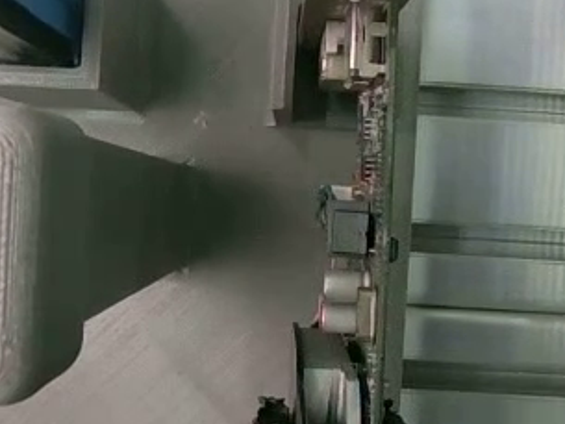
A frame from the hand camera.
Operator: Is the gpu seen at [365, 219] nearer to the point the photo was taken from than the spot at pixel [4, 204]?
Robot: no
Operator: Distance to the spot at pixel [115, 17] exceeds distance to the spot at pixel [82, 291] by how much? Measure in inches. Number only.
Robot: 3.8
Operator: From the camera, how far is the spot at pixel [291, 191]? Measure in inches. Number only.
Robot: 8.2
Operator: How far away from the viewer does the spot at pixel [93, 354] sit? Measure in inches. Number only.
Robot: 8.2
